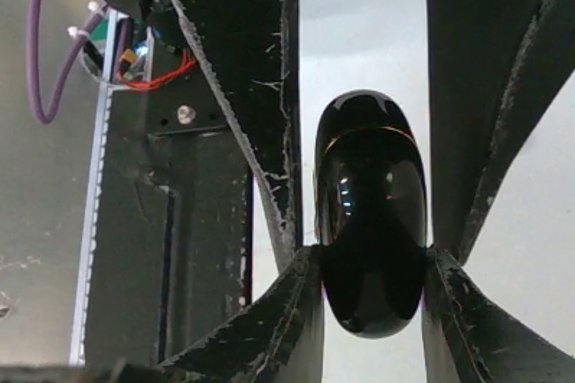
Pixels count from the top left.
Hey, how wide's the dark seated earbud seen at 366,153? Report lengths in inches. Just the number. 0.9
length the dark seated earbud seen at 366,153 please
Report lengths in inches. Just the number. 2.1
